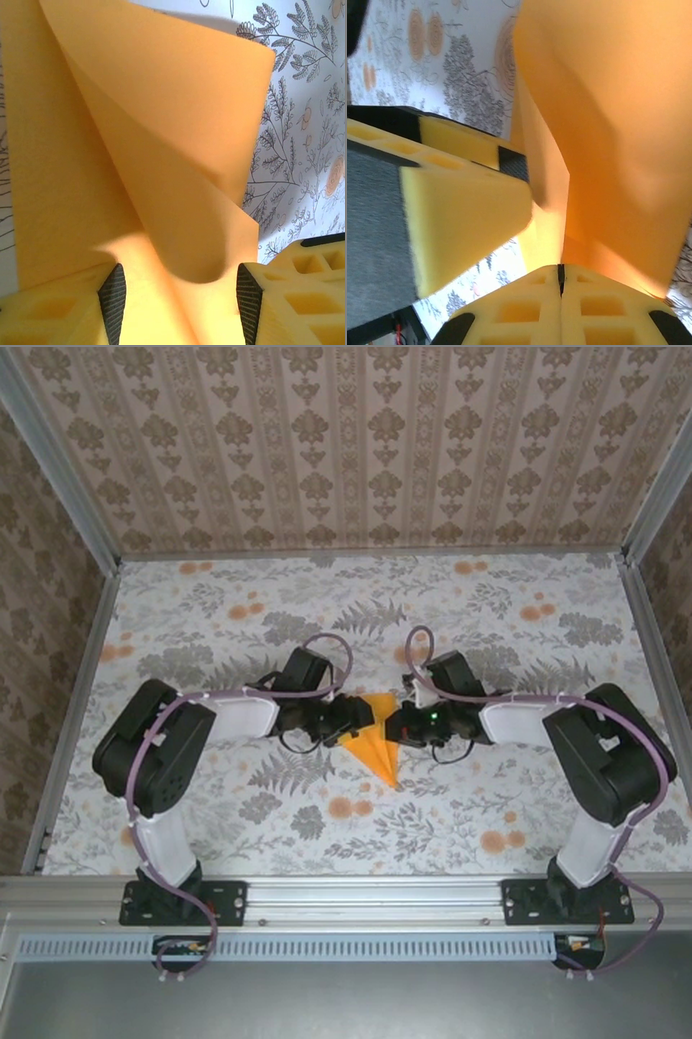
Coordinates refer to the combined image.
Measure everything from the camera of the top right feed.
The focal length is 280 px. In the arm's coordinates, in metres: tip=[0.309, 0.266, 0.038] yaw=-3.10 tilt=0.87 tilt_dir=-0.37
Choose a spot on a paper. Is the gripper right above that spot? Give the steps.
Paper: at (641, 129)
Going straight down, the gripper lands at: (608, 256)
Offset right in the picture ≈ 0.014 m
Offset up in the picture ≈ 0.049 m
Picture right, in the arm's axes = (cos(yaw), sin(yaw)) = (cos(-3.10), sin(-3.10)) = (-0.999, -0.042)
Picture up, in the arm's axes = (-sin(yaw), cos(yaw)) = (0.042, -0.999)
Move = offset right * picture right + offset up * picture up = 0.014 * (-0.999, -0.042) + 0.049 * (0.042, -0.999) = (-0.012, -0.050) m
New position = tip + move = (0.309, 0.266) + (-0.012, -0.050) = (0.297, 0.216) m
Length of the move = sqrt((-0.012)^2 + (-0.050)^2) = 0.051 m
Lined up (within 0.02 m)? 0.051 >= 0.02, so no
